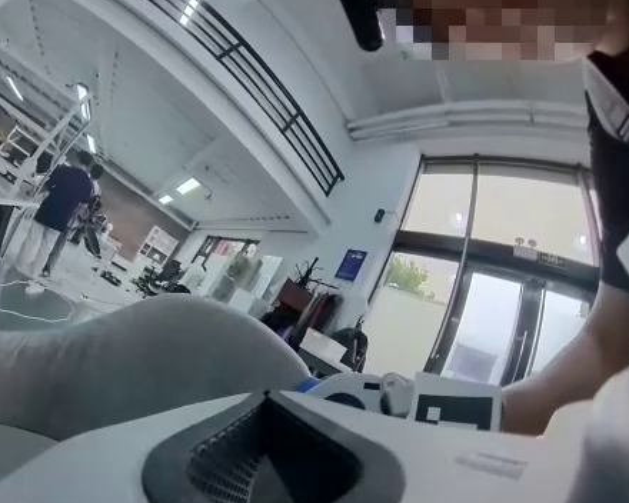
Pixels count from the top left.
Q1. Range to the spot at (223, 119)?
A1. I'd say 210cm.

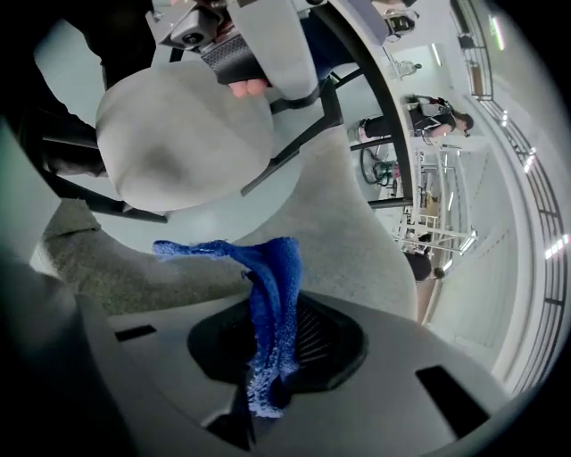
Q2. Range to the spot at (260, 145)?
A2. I'd say 33cm.

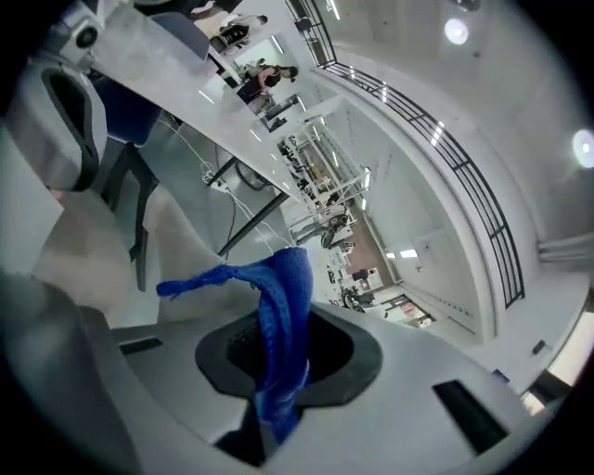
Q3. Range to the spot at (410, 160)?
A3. I'd say 167cm.

